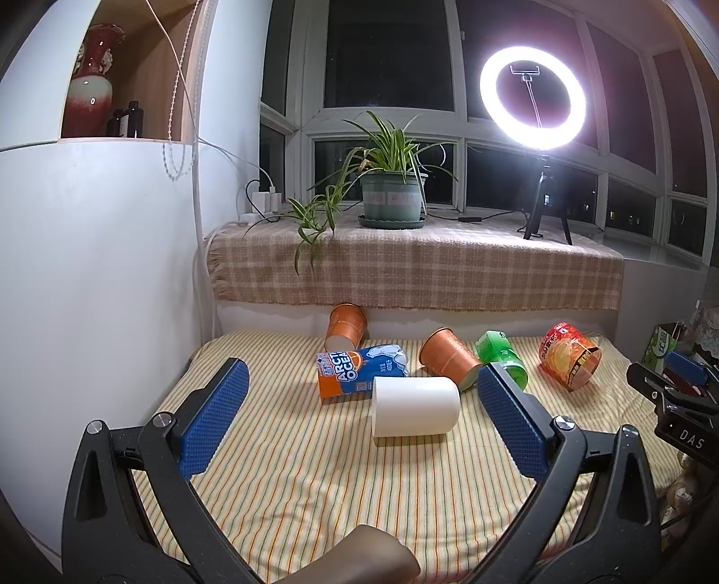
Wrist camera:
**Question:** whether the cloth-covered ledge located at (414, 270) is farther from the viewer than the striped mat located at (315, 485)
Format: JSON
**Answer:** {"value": true}

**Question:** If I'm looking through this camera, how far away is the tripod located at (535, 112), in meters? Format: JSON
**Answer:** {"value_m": 0.436}

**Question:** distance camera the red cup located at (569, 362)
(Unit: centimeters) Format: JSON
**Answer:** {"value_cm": 32.4}

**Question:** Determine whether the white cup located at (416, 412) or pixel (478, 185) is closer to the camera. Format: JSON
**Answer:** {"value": "white cup located at (416, 412)"}

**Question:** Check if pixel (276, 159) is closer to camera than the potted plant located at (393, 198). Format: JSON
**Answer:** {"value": false}

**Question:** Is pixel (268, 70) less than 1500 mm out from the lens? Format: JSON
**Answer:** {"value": true}

